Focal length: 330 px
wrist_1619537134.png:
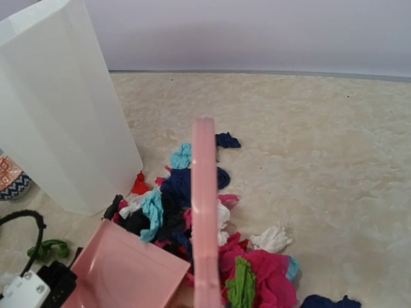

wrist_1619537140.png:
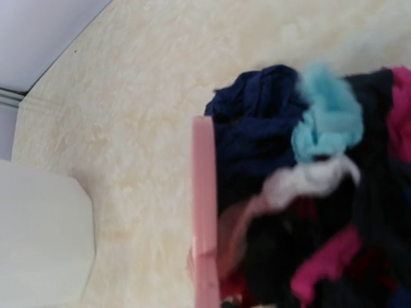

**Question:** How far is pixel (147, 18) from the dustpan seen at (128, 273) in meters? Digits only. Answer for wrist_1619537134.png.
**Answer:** 0.582

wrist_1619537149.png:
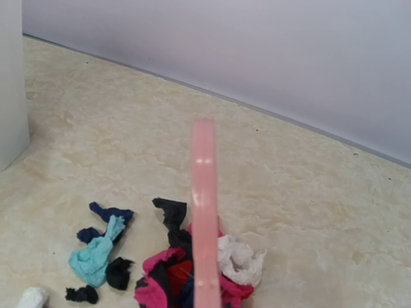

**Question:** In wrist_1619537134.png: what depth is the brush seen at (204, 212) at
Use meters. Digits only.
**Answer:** 0.123

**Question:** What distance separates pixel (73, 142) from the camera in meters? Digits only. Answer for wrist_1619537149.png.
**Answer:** 0.475

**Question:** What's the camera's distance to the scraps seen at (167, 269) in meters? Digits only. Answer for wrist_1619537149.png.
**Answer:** 0.312

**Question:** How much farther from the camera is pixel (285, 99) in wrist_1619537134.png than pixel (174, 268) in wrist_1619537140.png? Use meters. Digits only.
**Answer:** 0.317

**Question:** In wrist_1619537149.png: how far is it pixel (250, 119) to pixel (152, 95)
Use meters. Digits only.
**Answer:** 0.184

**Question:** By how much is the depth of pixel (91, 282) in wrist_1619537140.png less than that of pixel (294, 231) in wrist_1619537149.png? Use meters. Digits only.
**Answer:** 0.059

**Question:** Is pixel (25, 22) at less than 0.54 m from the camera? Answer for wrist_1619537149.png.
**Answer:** no

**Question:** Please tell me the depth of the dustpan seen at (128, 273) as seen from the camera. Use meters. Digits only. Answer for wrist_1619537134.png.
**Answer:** 0.376

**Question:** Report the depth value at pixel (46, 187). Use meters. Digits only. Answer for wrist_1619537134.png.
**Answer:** 0.457

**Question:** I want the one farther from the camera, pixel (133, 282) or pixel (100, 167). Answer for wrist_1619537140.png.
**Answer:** pixel (100, 167)

